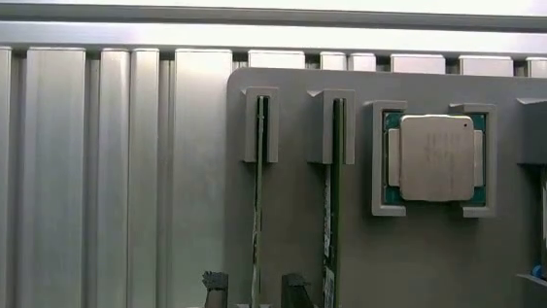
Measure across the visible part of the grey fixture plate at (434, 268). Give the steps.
Actual size ~ 16.9 cm
Edges: (227, 197), (538, 209)
Apparent size = sqrt((538 - 227)**2 + (209 - 197)**2) = 311 px
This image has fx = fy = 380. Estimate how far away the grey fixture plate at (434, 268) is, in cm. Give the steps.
Depth = focal length * actual size / apparent size = 380 * 16.9 / 311 = 20.6 cm
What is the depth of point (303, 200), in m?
0.20
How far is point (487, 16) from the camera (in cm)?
21.7
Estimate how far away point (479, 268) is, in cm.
20.2
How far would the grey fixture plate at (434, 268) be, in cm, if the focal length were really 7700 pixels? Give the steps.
Depth = focal length * actual size / apparent size = 7700 * 16.9 / 311 = 418.4 cm
